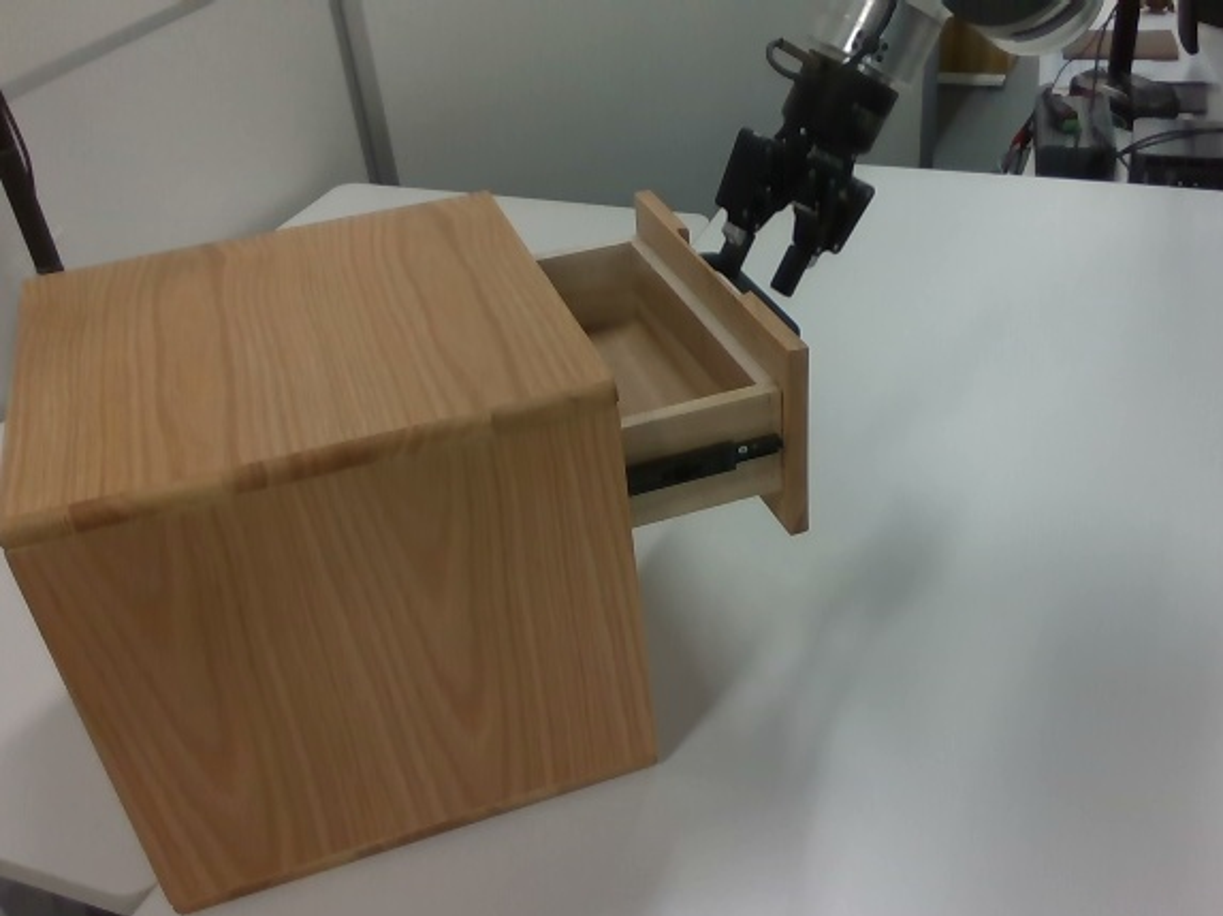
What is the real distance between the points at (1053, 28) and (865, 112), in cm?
14.2
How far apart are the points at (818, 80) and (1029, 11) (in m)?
0.177
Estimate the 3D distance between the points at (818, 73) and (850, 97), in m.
0.032
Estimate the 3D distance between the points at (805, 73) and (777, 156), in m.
0.062
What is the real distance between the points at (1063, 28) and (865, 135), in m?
0.153
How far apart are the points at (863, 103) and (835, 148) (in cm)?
4.7
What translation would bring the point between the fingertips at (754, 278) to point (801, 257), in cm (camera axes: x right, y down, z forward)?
3.8, -1.9, 1.1
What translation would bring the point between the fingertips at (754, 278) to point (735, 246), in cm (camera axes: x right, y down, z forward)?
-1.7, -1.7, -4.1
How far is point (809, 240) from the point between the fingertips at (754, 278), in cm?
5.5
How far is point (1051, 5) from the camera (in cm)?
81.5
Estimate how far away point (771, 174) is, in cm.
97.8
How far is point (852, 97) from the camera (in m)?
0.938
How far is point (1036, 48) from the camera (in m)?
0.907
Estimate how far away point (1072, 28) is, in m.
0.891
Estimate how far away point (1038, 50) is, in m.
0.915
